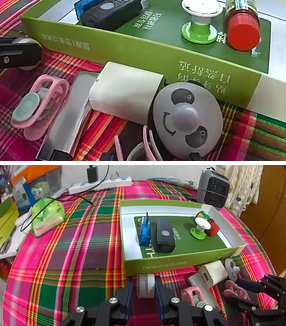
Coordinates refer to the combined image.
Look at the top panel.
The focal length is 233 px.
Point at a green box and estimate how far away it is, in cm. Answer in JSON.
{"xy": [111, 36], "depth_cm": 14.9}
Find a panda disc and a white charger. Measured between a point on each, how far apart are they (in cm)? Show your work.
Panda disc: at (187, 120), depth ≈ 12.0 cm
White charger: at (125, 94), depth ≈ 13.6 cm
Offset in the image plane ≈ 3.7 cm
Depth offset = 13.6 - 12.0 = 1.6 cm
Distance = √(offset in the image plane² + depth offset²) = √(3.7² + 1.6²) = 4.0 cm
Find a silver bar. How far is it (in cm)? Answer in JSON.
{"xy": [66, 127], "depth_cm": 13.4}
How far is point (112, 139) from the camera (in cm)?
13.9
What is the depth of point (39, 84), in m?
0.14
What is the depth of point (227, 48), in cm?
18.4
